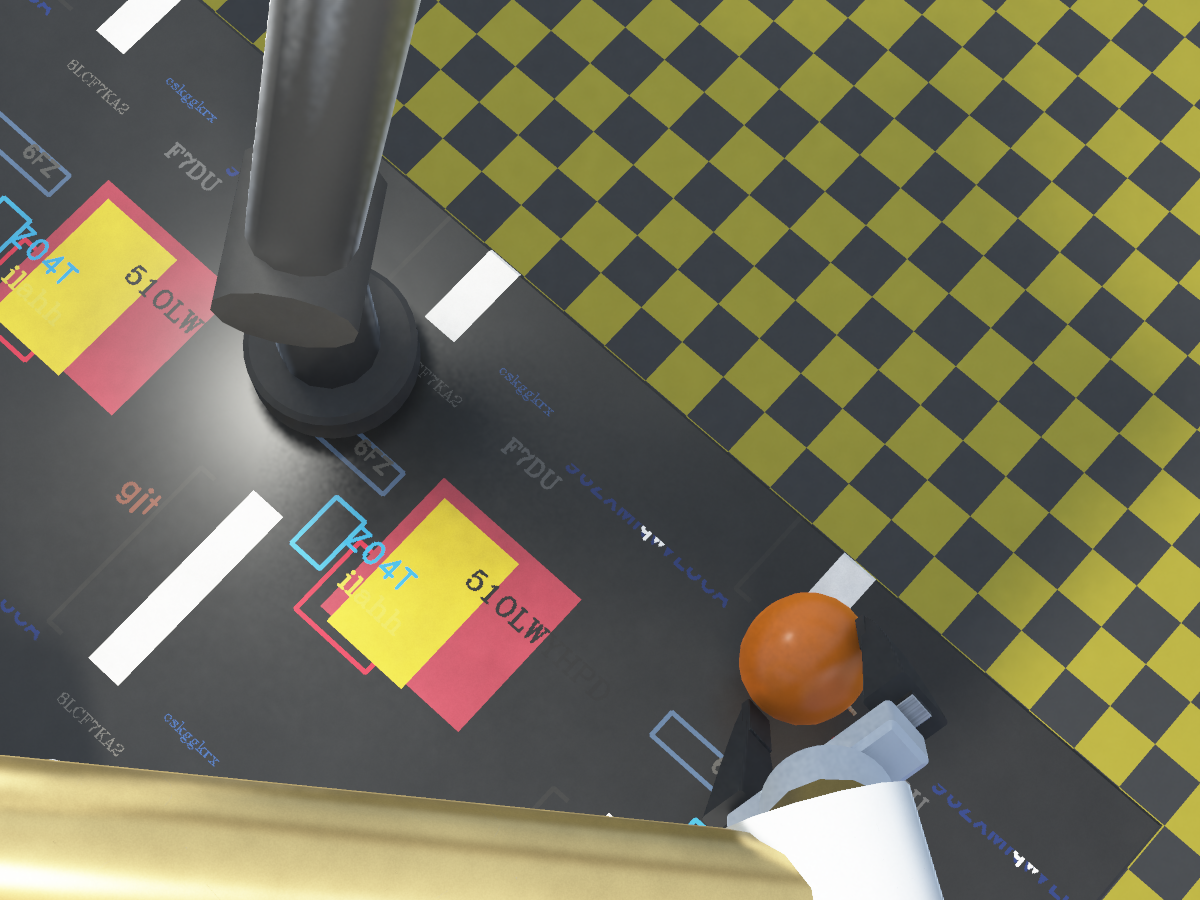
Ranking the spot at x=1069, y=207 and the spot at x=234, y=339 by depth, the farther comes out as the spot at x=1069, y=207.
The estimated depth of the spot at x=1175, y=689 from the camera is 7.5 feet.
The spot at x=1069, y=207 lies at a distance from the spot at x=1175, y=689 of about 1.6 feet.
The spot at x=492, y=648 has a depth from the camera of 4.8 feet.
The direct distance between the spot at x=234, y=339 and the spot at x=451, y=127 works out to 3.1 feet.
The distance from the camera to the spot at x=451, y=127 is 8.0 feet.
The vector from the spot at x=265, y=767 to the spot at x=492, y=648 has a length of 0.5 feet.
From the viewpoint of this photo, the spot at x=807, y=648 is 4.4 feet away.
